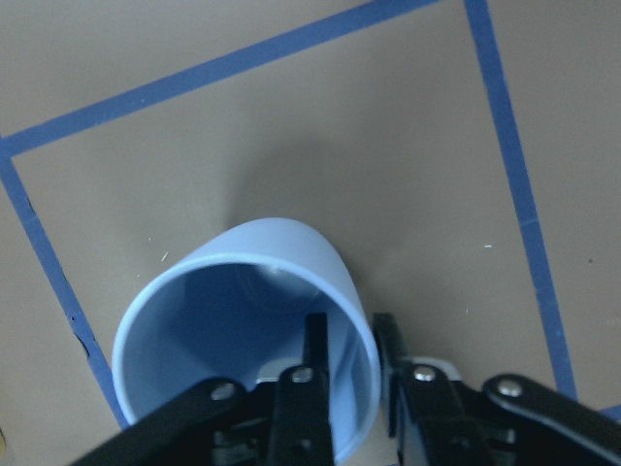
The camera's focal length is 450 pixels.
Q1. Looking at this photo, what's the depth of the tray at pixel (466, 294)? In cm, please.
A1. I can't see the tray here.

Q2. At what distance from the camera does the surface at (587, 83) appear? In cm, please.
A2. 20.7 centimeters

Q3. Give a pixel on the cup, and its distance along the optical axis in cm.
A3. (243, 320), 21.9 centimeters

